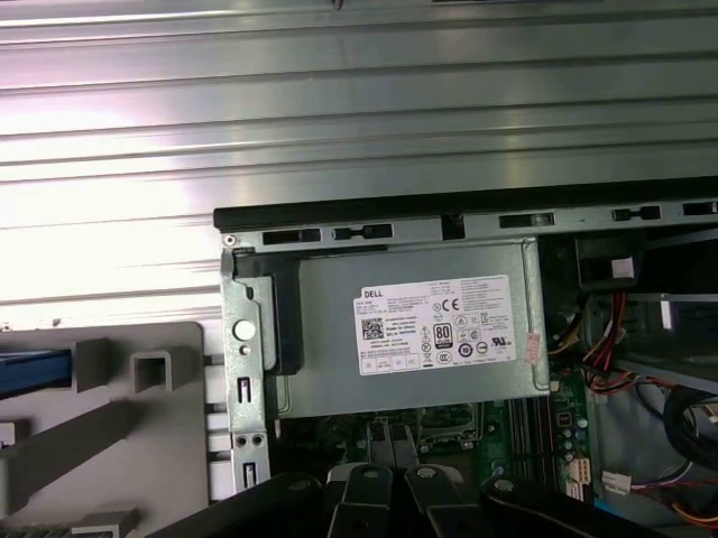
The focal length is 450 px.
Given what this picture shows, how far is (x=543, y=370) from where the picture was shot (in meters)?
0.217

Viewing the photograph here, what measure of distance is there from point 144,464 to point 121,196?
0.734ft

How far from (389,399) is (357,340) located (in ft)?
0.108

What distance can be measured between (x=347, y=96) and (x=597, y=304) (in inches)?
10.68

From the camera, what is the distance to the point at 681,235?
268 millimetres

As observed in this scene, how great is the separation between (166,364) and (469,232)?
0.241m

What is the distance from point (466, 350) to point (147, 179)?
0.305 metres

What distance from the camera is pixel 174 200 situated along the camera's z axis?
37.6 cm

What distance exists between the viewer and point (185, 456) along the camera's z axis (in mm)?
361

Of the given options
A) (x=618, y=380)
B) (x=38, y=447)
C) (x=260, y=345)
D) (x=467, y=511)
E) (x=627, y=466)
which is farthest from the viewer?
(x=627, y=466)

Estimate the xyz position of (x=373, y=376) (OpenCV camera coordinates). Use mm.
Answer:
(7, 49, 215)

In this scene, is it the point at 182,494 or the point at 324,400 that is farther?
the point at 182,494

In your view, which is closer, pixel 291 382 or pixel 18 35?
pixel 291 382

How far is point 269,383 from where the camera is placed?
0.208m

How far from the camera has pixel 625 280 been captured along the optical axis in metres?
0.223

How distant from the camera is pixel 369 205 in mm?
208

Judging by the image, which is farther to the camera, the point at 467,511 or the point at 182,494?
the point at 182,494

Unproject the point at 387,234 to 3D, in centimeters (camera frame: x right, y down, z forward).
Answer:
(1.3, -1.9, 20.8)

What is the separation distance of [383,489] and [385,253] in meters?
0.132

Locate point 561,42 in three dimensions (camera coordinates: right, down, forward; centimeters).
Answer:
(18.1, -20.8, 39.2)

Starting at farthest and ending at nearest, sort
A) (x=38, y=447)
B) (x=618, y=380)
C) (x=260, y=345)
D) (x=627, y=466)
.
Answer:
(x=627, y=466) > (x=618, y=380) > (x=38, y=447) > (x=260, y=345)

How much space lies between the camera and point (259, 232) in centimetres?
20.7

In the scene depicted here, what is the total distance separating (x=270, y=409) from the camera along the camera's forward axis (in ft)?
0.676
